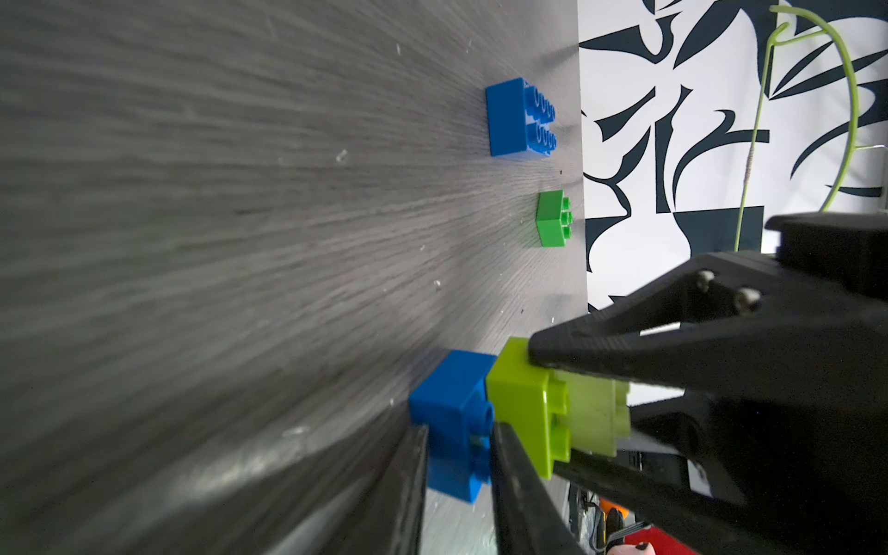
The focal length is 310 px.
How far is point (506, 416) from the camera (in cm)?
9.0
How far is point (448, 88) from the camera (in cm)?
10.4
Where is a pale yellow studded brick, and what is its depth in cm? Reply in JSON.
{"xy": [596, 408], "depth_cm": 9.5}
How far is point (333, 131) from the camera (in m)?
0.061
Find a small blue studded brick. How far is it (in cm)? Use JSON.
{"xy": [448, 399], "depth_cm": 8.2}
